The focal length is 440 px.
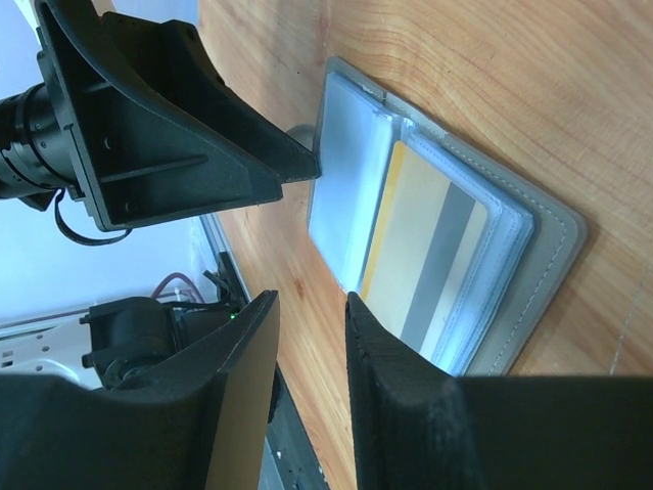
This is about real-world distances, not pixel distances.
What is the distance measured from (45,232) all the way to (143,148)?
0.562m

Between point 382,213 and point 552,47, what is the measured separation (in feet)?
0.314

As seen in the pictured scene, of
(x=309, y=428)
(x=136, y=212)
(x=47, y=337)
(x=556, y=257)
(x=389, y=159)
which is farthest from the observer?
(x=47, y=337)

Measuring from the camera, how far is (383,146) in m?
0.182

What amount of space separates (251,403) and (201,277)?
1.524ft

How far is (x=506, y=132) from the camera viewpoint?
0.440ft

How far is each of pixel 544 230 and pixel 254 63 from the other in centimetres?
28.1

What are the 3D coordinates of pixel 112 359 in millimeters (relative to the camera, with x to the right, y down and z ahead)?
(-189, 101, 386)

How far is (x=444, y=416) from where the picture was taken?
35mm

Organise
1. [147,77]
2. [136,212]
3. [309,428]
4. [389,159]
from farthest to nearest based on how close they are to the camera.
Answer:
[309,428], [147,77], [136,212], [389,159]

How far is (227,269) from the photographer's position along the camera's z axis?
1.680 ft

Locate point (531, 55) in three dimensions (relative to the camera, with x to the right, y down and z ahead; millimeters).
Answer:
(58, -53, 122)

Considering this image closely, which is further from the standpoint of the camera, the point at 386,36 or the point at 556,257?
the point at 386,36

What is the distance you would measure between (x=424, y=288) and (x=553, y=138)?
7.7cm

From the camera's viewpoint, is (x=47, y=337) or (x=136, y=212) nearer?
(x=136, y=212)

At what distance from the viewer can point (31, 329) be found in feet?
2.316

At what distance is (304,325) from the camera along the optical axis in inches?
12.87

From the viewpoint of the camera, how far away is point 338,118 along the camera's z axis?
0.216 meters

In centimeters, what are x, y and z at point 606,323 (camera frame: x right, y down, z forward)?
(7.4, 2.1, 11.5)

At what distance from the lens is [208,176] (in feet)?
0.639

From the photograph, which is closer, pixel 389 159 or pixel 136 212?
pixel 389 159

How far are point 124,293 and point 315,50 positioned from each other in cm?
66.1

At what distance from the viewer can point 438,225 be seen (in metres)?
0.162
